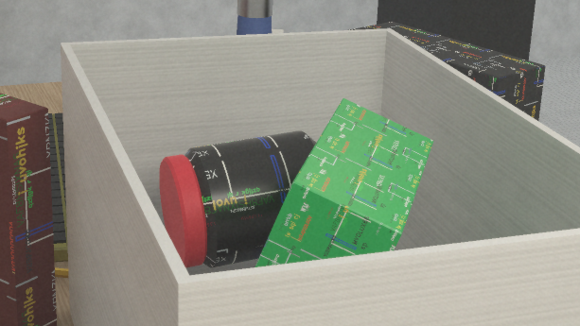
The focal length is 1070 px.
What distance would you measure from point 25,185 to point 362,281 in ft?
1.220

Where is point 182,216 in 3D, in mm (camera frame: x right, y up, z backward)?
(-69, -35, -697)

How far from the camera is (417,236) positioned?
0.829 meters

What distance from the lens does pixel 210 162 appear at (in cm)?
71.0

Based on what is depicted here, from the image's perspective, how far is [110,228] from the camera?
2.023 feet

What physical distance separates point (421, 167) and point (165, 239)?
205mm

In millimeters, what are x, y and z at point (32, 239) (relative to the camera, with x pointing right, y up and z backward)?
(-187, -56, -792)

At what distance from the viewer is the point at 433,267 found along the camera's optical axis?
0.485 metres

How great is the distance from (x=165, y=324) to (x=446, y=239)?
345mm

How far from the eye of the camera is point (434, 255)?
48.2cm

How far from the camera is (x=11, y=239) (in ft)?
2.549

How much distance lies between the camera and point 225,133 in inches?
33.08

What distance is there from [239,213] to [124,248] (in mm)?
140

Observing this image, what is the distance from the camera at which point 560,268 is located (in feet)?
1.669

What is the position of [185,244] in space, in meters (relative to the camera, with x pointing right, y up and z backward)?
(-0.067, -0.053, -0.702)

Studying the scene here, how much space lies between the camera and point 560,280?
51.1 centimetres

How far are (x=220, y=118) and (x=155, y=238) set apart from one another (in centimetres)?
35.5
